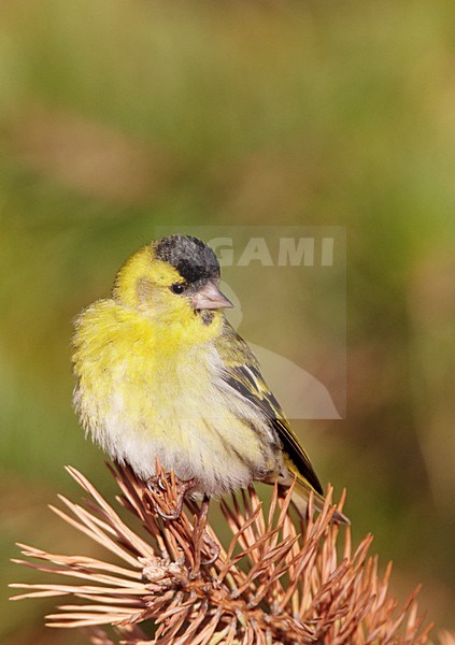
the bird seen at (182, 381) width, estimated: 5.9 cm
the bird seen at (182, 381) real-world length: 11.0 cm
